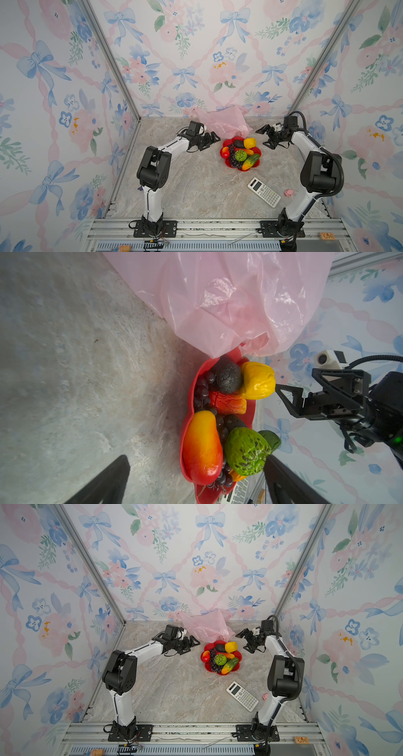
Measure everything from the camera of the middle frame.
The camera is separated from the point at (111, 343) by 15 cm.
The camera is separated from the point at (255, 441) by 21 cm.
The camera is separated from the point at (325, 330) by 51 cm.
The camera is separated from the point at (313, 445) by 56 cm.
The camera is separated from the point at (271, 442) by 28 cm.
